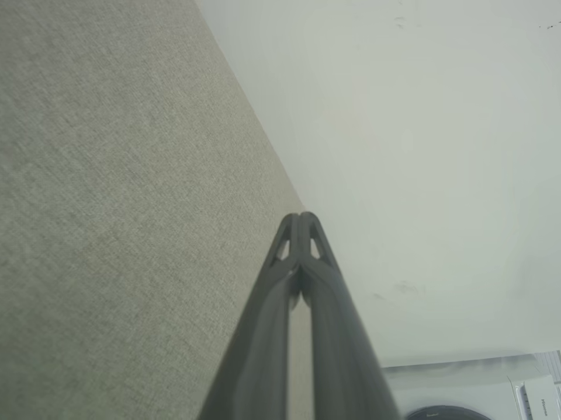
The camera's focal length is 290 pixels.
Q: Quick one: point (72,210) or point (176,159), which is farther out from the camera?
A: point (176,159)
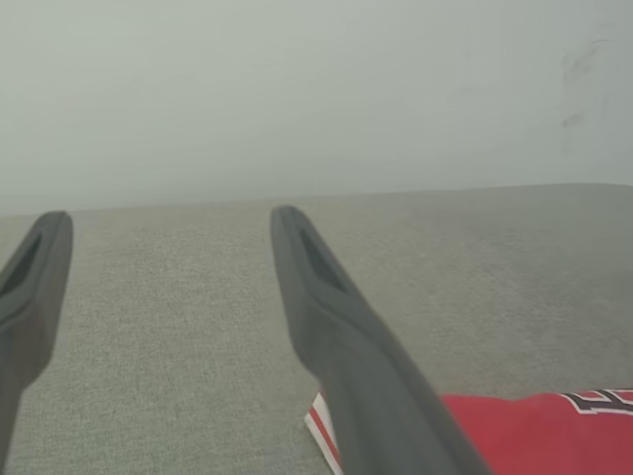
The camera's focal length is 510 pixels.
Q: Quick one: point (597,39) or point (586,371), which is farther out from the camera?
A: point (597,39)
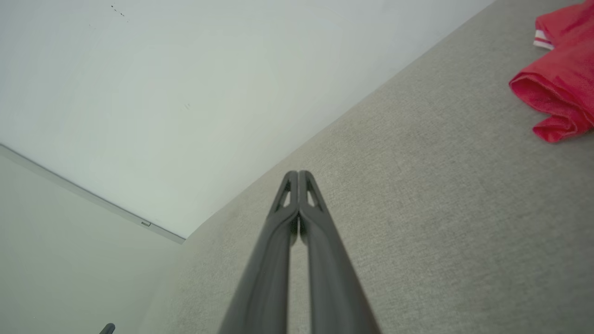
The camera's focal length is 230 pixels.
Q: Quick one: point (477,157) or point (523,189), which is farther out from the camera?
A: point (477,157)
